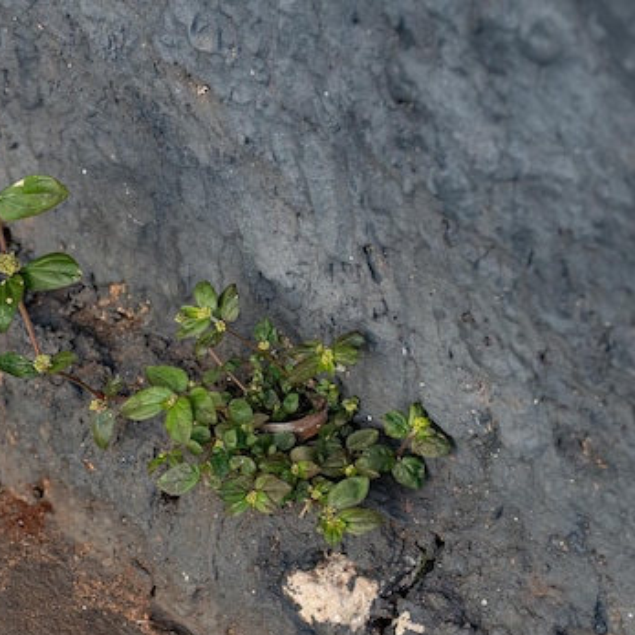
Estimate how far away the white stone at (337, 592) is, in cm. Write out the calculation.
Endpoints: (282, 589), (379, 589)
Real span ≈ 23.7 cm
Apparent span = 379 - 282 = 97 px
Focal length ≈ 1350 px
Depth = focal length × real span / apparent span = 1350 × 23.7 / 97 = 329.8 cm
